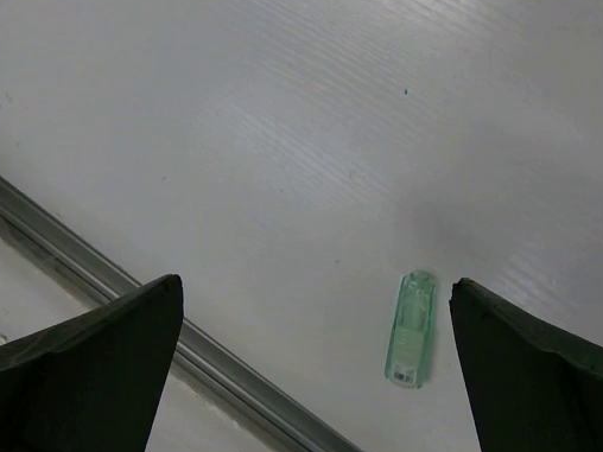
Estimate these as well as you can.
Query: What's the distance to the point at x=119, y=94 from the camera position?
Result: It's roughly 344 mm from the lens.
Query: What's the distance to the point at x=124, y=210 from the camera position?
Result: It's roughly 387 mm from the lens.
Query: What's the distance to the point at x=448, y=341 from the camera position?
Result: It's roughly 294 mm from the lens.
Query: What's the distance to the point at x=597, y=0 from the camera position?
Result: It's roughly 198 mm from the lens.
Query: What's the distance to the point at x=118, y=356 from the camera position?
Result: It's roughly 109 mm from the lens.
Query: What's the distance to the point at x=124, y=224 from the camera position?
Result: It's roughly 394 mm from the lens.
